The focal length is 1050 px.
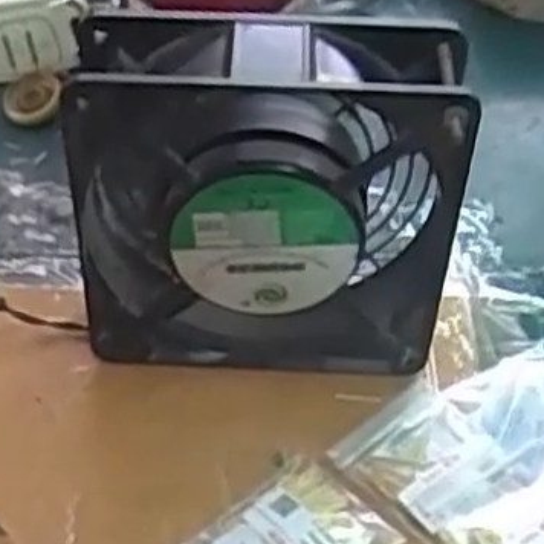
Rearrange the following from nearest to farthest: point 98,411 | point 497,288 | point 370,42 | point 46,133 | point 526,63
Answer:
point 370,42 → point 98,411 → point 497,288 → point 46,133 → point 526,63

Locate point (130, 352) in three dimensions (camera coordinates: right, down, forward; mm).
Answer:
(-51, 29, 377)

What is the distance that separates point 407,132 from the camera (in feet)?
1.01

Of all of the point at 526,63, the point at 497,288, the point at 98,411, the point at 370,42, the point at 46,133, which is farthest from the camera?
the point at 526,63

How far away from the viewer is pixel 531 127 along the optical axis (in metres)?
0.49

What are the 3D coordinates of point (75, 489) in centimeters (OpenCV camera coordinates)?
(-6.5, 7.2, 34.1)

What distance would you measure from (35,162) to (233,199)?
0.16 metres

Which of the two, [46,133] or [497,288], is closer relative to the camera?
[497,288]

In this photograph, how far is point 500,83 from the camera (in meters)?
0.51

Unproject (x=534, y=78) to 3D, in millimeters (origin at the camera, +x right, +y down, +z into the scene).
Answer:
(126, -93, 519)

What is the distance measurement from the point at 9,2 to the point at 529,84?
9.70 inches

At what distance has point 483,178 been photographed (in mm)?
456

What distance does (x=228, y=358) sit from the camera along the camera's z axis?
1.252 feet

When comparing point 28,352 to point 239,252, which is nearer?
point 239,252

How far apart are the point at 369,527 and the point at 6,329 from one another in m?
0.15

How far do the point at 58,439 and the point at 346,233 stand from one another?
0.12m

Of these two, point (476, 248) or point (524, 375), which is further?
point (476, 248)

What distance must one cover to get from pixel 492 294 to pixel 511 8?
198mm

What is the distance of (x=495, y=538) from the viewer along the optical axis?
320 millimetres

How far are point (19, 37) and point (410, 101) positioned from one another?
248mm

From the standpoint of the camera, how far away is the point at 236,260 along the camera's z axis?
34.1cm

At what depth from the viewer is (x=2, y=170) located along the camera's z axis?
457 millimetres

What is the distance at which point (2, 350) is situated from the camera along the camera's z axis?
0.38 meters
